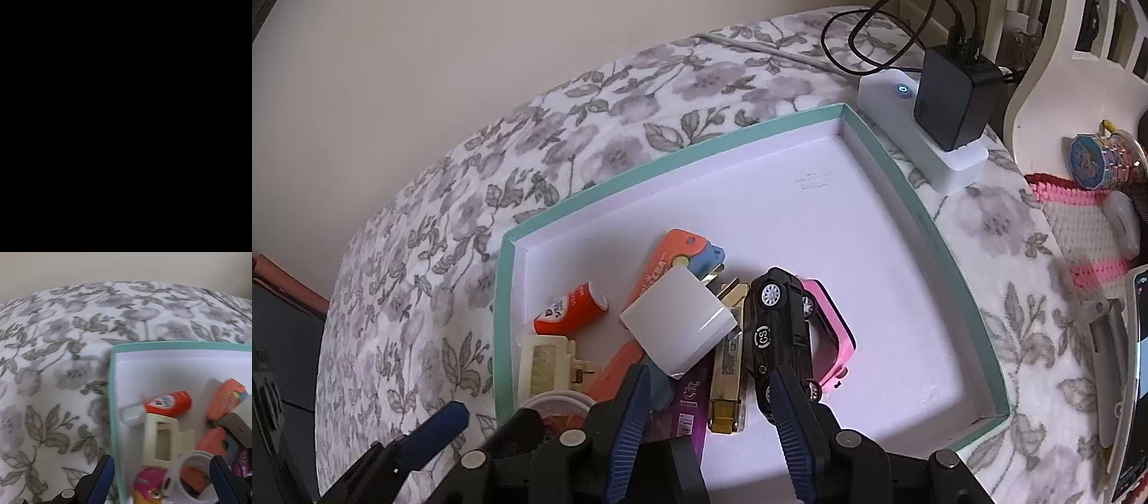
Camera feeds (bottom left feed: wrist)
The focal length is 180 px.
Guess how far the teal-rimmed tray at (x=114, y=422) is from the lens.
0.175 metres
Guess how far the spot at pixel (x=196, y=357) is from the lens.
0.248 metres
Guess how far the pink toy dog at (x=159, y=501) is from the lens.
0.117 metres
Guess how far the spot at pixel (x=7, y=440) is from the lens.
0.192 metres
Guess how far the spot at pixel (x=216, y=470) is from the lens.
0.085 metres
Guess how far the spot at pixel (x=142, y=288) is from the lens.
0.385 metres
